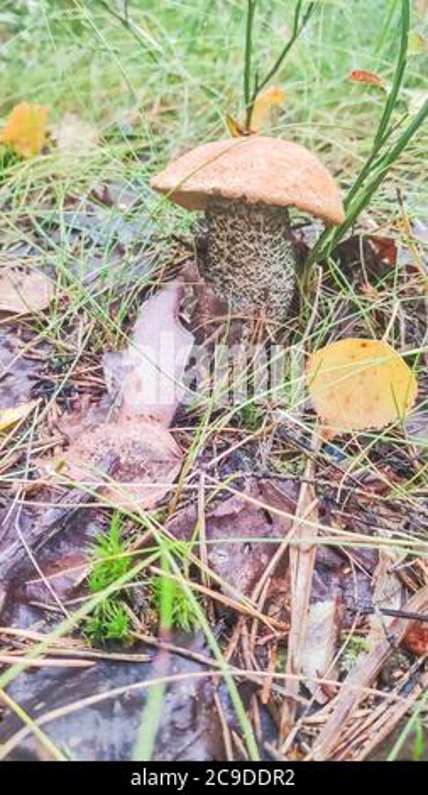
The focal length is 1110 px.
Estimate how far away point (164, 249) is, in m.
0.542
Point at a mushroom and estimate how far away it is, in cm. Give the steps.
Position in the image: (251, 215)
Edge pixels: (239, 139), (268, 318)
Size in pixels = √((268 − 239)² + (318 − 139)²) = 181 px
Physical size ≈ 8.1 cm
Depth = focal length × physical size ÷ size in pixels = 1110 × 8.1 ÷ 181 = 49.7 cm
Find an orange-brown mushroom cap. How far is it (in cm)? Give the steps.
Position in the image: (252, 176)
Edge pixels: (154, 176), (337, 186)
Size in pixels = √((337 − 154)² + (186 − 176)²) = 183 px
Physical size ≈ 7.7 cm
Depth = focal length × physical size ÷ size in pixels = 1110 × 7.7 ÷ 183 = 46.7 cm
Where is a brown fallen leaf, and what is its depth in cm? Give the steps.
Position in the image: (134, 413)
Edge pixels: (107, 498), (178, 283)
Size in pixels = √((178 − 107)² + (498 − 283)²) = 226 px
Physical size ≈ 9.5 cm
Depth = focal length × physical size ÷ size in pixels = 1110 × 9.5 ÷ 226 = 46.7 cm
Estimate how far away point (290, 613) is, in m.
0.408
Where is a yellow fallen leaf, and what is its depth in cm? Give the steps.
Position in the image: (359, 384)
Edge pixels: (308, 384), (417, 386)
Size in pixels = √((417 − 308)² + (386 − 384)²) = 109 px
Physical size ≈ 4.5 cm
Depth = focal length × physical size ÷ size in pixels = 1110 × 4.5 ÷ 109 = 45.8 cm
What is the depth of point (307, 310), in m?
0.517
